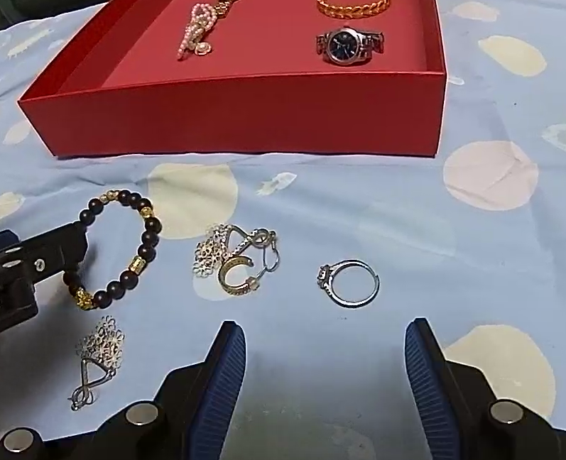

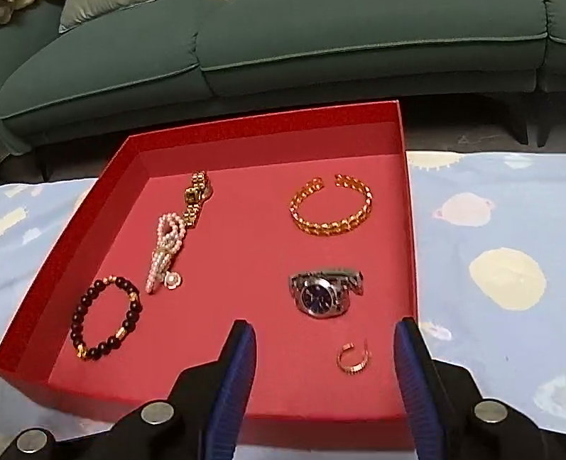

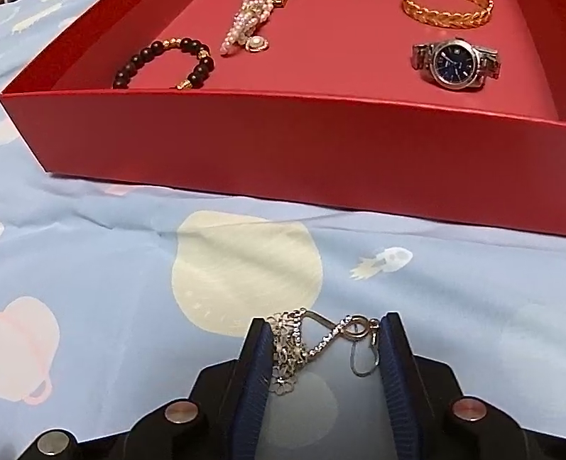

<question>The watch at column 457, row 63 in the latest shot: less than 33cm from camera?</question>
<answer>Yes</answer>
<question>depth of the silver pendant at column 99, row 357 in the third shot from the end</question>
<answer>Approx. 17.3cm</answer>
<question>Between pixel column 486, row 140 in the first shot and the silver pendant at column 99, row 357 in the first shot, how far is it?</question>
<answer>Approx. 21.2cm</answer>
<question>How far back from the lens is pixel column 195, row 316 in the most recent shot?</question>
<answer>Approx. 13.7cm</answer>
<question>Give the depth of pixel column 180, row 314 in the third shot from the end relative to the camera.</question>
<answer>Approx. 17.9cm</answer>
